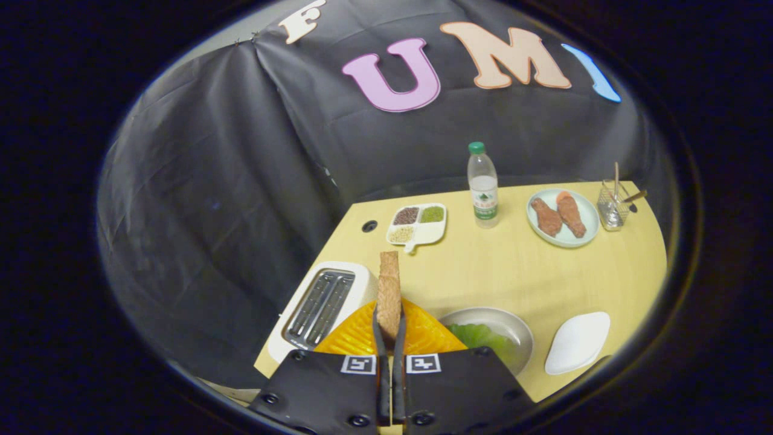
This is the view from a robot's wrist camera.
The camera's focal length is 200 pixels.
Tell me how far into the scene the round plate at x=505, y=324 sits, measured from the camera. [mm]
Answer:
Approximately 237 mm.
400 mm of clearance, enough for the small divided dish at x=412, y=233?
Answer:
Yes.
